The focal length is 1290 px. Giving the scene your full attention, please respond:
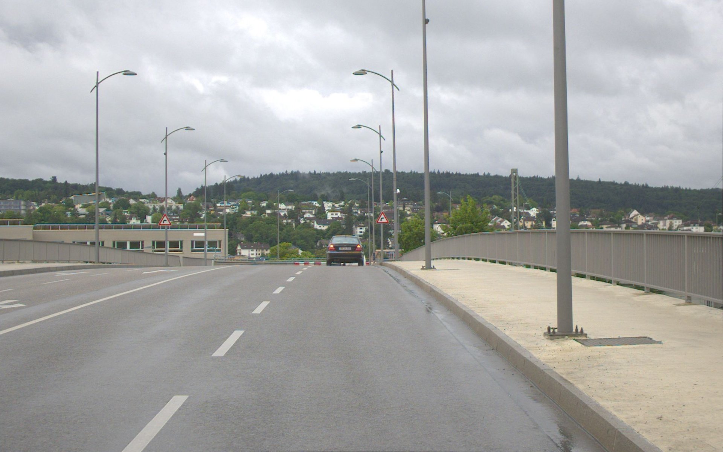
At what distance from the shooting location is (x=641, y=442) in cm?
733

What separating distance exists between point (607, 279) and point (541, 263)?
824cm

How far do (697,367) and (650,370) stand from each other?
13.9 inches

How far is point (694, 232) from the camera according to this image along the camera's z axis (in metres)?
17.9

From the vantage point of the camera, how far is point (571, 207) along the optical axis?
13710 mm

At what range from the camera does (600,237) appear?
81.6 ft

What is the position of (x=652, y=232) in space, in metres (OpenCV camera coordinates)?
(4.65, 0.17, 20.49)

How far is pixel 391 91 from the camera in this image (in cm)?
5831

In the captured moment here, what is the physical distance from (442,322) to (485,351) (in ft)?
16.0

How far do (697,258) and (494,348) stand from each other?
5.79 metres

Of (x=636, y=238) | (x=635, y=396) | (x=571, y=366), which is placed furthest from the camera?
(x=636, y=238)

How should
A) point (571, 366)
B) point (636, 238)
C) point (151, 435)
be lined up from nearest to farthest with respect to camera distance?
1. point (151, 435)
2. point (571, 366)
3. point (636, 238)

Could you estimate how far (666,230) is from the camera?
1956 centimetres

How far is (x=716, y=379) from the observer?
351 inches

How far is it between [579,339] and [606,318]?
2.76m

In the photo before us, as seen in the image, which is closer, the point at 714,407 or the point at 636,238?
the point at 714,407

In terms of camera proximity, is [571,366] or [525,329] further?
[525,329]

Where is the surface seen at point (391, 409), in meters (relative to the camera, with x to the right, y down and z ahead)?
(0.21, 1.24, 8.53)

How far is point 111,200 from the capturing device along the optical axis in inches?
2286

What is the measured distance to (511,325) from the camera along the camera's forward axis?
14.6m

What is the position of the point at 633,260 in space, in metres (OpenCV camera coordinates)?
(4.68, 0.65, 21.98)

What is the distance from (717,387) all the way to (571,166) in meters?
5.48
